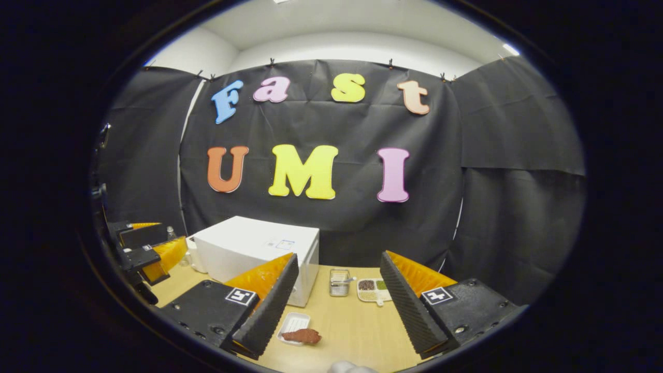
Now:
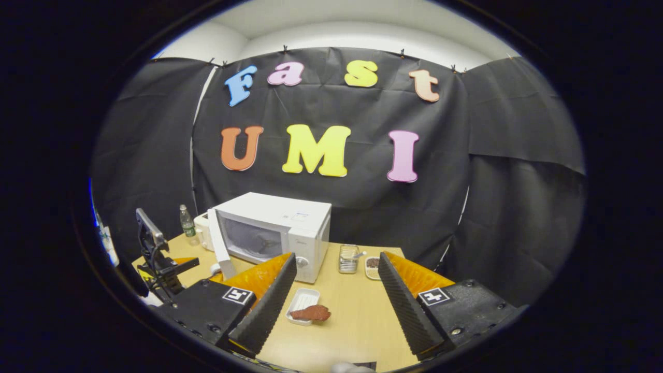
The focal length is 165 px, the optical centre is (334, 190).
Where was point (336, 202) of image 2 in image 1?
[325, 225]
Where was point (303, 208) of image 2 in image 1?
[289, 235]
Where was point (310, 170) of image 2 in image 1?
[296, 193]
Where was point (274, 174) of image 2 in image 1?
[261, 197]
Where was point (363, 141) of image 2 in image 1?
[351, 160]
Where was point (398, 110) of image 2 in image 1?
[387, 125]
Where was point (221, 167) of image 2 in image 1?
[208, 189]
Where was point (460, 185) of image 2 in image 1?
[454, 200]
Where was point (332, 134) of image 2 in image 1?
[319, 155]
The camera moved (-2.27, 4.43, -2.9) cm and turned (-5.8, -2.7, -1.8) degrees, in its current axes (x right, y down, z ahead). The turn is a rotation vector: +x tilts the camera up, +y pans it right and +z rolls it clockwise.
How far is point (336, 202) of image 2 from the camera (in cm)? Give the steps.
In image 1: (325, 225)
Lens distortion: small
Without the rotation = (325, 225) rotated by (5.8, 2.7, 1.8) degrees = (332, 208)
Disparity in y = 208 - 202 = 6 px, too small to triangulate
Depth by eye ≈ 90.4 cm
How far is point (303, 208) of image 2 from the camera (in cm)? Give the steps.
In image 1: (289, 235)
Lens distortion: too large to triangulate
Depth by eye ≈ 65.7 cm
